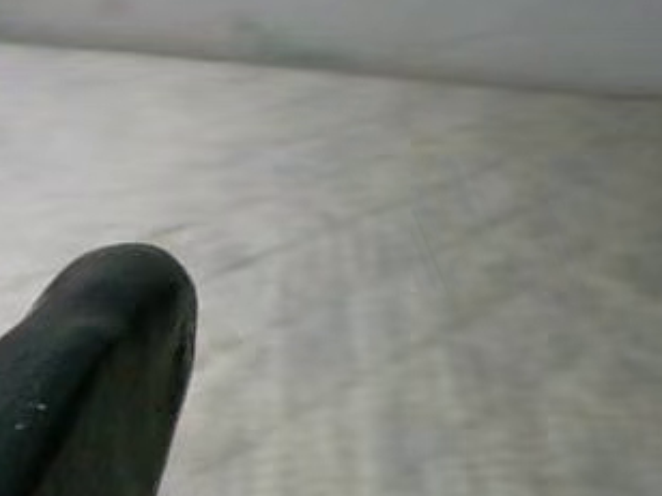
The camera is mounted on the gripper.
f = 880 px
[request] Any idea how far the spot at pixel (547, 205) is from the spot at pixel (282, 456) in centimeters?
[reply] 50.9 centimeters
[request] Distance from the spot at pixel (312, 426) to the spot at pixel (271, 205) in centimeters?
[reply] 33.9 centimeters
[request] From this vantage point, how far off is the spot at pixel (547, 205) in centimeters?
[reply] 99.4 centimeters
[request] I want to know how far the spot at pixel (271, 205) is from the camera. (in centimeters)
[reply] 93.6 centimeters
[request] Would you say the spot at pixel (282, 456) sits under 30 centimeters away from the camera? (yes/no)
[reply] no
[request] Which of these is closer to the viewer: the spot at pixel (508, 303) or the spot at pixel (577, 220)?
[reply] the spot at pixel (508, 303)
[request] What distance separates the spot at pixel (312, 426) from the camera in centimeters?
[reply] 65.1 centimeters
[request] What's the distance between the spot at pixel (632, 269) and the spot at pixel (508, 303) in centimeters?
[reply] 16.8 centimeters
